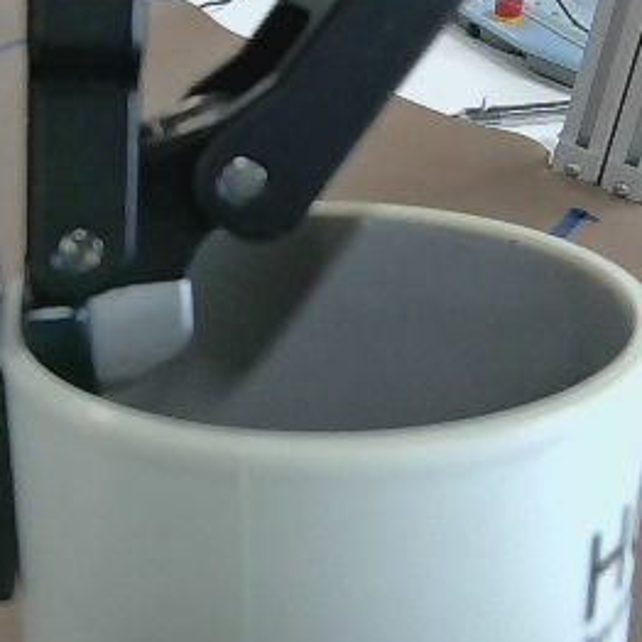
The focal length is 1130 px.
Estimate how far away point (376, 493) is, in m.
0.095
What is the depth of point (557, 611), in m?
0.107
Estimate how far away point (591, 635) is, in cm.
11.2
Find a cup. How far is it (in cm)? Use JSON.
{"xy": [346, 532], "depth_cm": 9.6}
